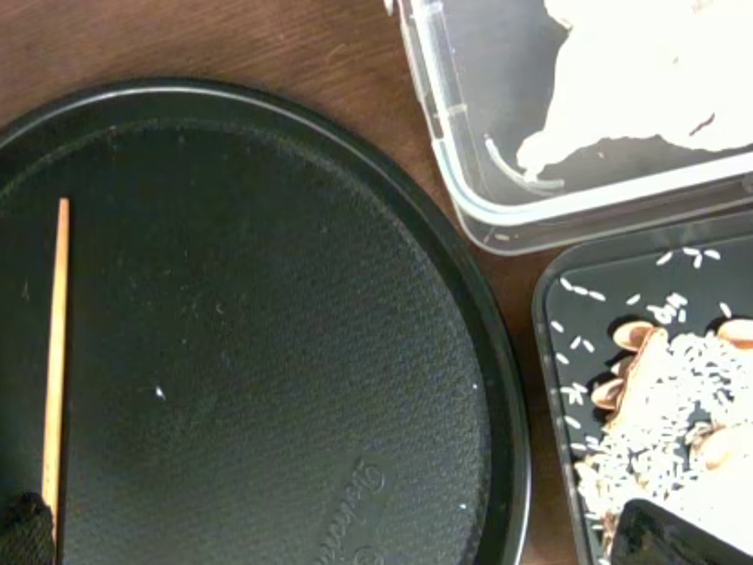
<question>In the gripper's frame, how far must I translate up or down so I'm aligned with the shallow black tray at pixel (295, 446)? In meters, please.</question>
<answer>0.111 m down</answer>
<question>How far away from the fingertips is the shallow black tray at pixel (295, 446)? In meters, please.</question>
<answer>around 0.201 m</answer>
